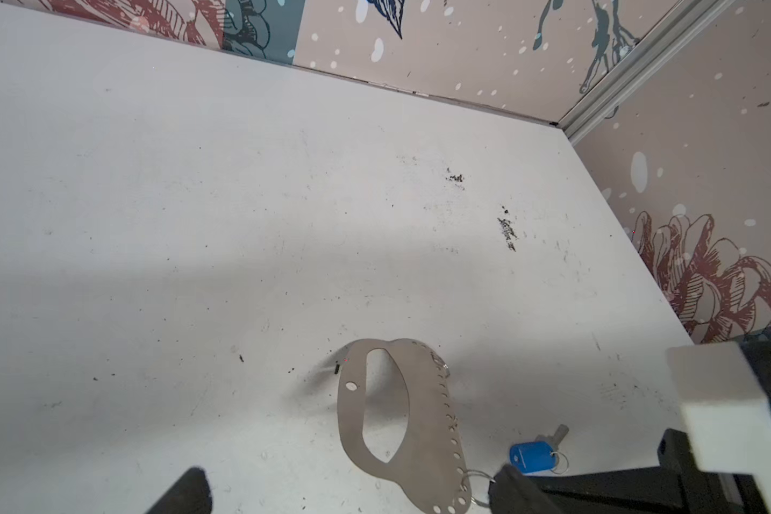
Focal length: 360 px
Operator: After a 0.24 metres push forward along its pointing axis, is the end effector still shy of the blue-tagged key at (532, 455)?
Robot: No.
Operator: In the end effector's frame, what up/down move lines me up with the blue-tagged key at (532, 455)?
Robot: Move the gripper 0.185 metres down.
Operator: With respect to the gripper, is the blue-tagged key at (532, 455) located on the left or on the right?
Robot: Right, that's it.
